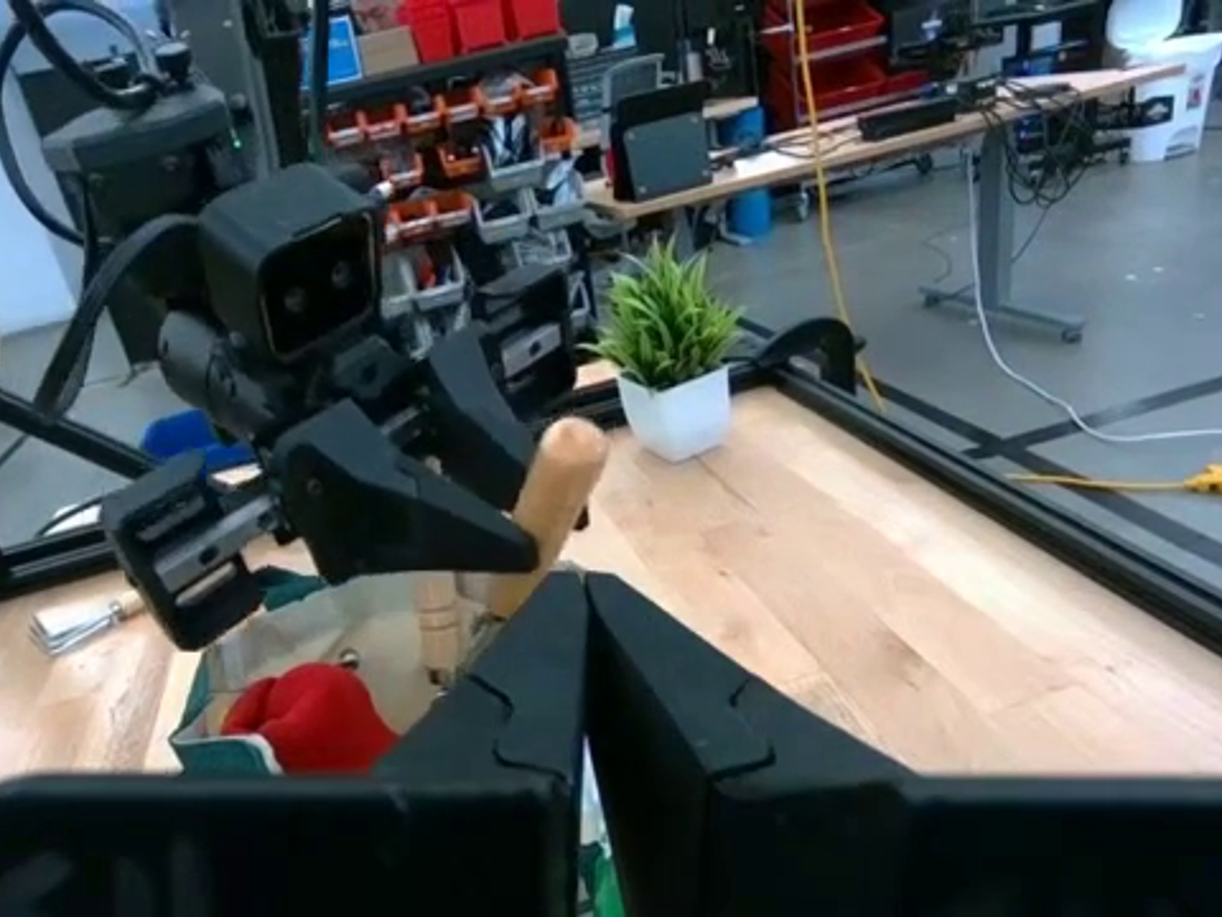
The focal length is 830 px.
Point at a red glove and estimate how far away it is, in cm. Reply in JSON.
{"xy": [306, 709], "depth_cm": 28.1}
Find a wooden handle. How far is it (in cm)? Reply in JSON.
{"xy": [568, 467], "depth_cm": 20.1}
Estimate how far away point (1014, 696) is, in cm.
38.6
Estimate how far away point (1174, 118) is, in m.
4.230
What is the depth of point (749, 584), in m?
0.510
